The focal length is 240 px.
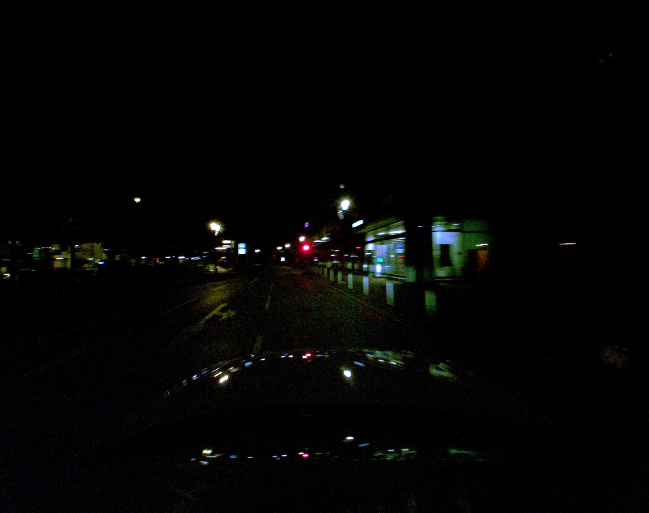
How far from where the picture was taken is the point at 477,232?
13400 millimetres

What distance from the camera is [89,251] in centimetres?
4569

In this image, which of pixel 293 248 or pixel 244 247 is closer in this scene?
pixel 244 247

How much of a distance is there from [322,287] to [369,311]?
593 centimetres

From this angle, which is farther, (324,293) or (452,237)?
(452,237)

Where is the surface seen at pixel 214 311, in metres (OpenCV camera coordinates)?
(-3.41, 1.66, 7.24)

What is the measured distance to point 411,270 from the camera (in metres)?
13.4

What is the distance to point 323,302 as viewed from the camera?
27.2 ft

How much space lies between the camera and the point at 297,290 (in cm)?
1157

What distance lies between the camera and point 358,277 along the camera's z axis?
1751 centimetres

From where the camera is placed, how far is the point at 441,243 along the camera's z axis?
1455 centimetres

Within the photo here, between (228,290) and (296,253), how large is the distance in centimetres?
6083

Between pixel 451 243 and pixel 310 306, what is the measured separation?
9900 millimetres

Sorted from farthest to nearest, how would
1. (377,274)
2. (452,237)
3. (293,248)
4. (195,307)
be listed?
(293,248) > (377,274) > (452,237) > (195,307)

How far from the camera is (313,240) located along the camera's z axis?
37.6 metres

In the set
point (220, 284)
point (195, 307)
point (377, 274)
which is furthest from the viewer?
point (377, 274)

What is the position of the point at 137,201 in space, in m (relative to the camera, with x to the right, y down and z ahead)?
(-11.29, -3.13, 14.28)

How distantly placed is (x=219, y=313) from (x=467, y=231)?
12.7m

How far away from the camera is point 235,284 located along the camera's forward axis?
15.6m

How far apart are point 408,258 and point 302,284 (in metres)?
6.27

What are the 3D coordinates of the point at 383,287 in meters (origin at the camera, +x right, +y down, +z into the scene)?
(2.50, 1.47, 11.12)

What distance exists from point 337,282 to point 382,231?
6864 millimetres

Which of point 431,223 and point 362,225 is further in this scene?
point 362,225
